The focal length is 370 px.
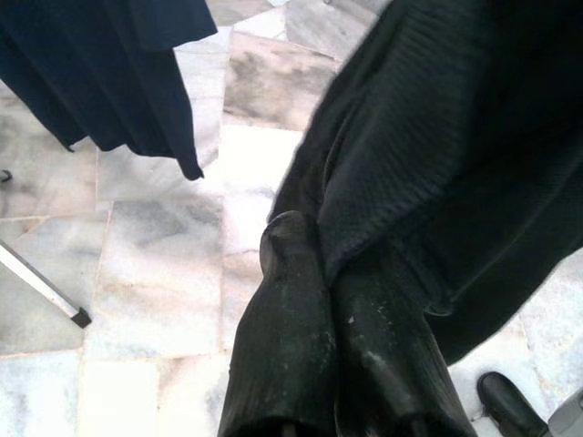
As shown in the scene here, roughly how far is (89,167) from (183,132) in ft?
1.332

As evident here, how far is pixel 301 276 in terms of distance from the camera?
0.063 m

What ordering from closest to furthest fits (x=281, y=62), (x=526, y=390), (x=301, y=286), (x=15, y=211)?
(x=301, y=286)
(x=526, y=390)
(x=15, y=211)
(x=281, y=62)

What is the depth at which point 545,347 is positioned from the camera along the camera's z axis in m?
0.688

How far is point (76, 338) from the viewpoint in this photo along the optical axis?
0.701m

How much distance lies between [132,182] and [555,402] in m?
0.970

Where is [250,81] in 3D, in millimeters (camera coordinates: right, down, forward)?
(-115, -387, 1009)

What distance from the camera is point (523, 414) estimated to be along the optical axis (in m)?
0.603

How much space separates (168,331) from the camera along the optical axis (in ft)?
2.314

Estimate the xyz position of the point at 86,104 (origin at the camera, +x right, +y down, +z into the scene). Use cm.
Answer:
(-34.2, -19.5, 60.4)

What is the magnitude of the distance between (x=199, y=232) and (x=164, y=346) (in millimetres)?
244

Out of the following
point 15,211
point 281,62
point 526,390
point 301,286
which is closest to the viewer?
point 301,286

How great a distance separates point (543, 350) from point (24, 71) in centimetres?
101.2

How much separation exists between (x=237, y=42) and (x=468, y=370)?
1.037 metres

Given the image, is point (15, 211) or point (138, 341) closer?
point (138, 341)

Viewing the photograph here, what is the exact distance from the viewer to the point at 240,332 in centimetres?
6.1

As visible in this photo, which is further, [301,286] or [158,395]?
[158,395]

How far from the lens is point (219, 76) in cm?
102.3

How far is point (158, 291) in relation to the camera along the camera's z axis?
0.743m

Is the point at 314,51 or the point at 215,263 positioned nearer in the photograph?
the point at 215,263

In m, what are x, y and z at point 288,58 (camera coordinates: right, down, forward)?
(-0.009, -0.467, 1.047)

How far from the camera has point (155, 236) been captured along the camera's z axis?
80.0cm

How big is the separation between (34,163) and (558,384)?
123.1cm
